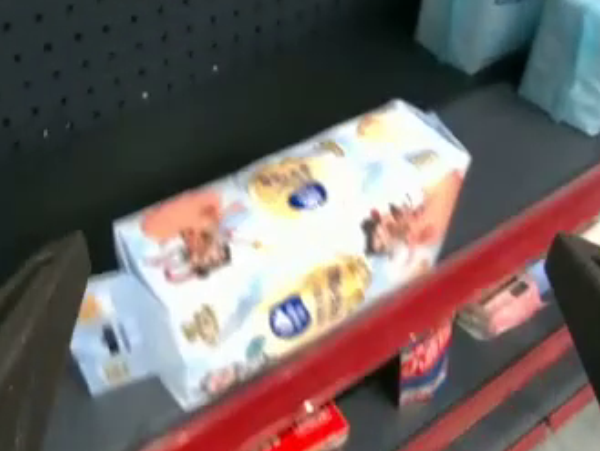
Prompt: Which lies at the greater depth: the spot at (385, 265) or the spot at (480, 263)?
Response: Looks like the spot at (480, 263).

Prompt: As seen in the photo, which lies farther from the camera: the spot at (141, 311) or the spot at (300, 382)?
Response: It's the spot at (300, 382).

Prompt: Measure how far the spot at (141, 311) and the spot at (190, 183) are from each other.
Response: About 198 millimetres, straight-line.

